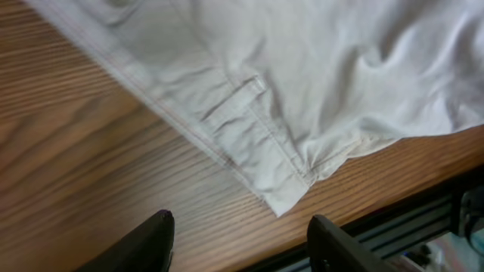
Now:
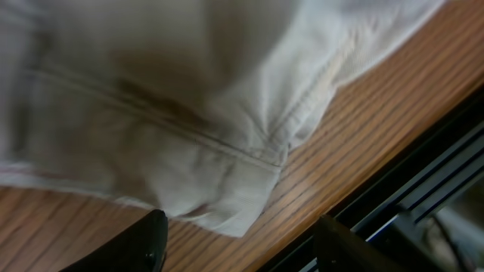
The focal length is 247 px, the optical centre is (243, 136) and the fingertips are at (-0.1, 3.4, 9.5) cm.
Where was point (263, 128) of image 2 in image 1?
[311, 163]
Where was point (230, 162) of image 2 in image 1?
[291, 173]
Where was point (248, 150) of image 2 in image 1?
[300, 171]
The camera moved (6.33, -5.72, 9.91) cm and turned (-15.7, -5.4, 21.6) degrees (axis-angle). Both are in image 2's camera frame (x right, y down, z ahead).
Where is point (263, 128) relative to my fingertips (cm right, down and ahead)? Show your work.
In image 1: (311, 163)
Lens distortion: small
Without the rotation = (311, 163) rotated by (15.7, 5.4, -21.6) degrees = (331, 63)
Parallax in x = 331 - 263 = 68 px
Pixels from centre = 331 - 243 = 88 px
Depth = (focal length * move right - pixels from centre * move ahead) / parallax = (247 * 6.33 - 88 * 9.91) / 68 = (1563.51 - 872.08) / 68 = 691.43 / 68 = 10.2 cm
Right of the camera = (x - centre x) * depth / focal length = (263 - 243) * 10.2 / 247 = 0.8 cm
Down from the camera = (y - centre y) * depth / focal length = (128 - 136) * 10.2 / 247 = -0.3 cm
Offset = (right, down, depth) - fingertips = (0.8, -0.3, 10.2) - (-0.1, 3.4, 9.5) = (0.9, -3.7, 0.7) cm
Is that point where the fingertips would close? no
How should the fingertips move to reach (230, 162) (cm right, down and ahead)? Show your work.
In image 1: (291, 173)
Lens distortion: small
Without the rotation = (291, 173) rotated by (15.7, 5.4, -21.6) degrees = (313, 81)
Parallax in x = 313 - 230 = 83 px
Pixels from centre = 313 - 243 = 70 px
Depth = (focal length * move right - pixels from centre * move ahead) / parallax = (247 * 6.33 - 70 * 9.91) / 83 = (1563.51 - 693.7) / 83 = 869.81 / 83 = 10.5 cm
Right of the camera = (x - centre x) * depth / focal length = (230 - 243) * 10.5 / 247 = -0.6 cm
Down from the camera = (y - centre y) * depth / focal length = (162 - 136) * 10.5 / 247 = 1.1 cm
Offset = (right, down, depth) - fingertips = (-0.6, 1.1, 10.5) - (-0.1, 3.4, 9.5) = (-0.5, -2.3, 1.0) cm
Is that point where the fingertips would close? no
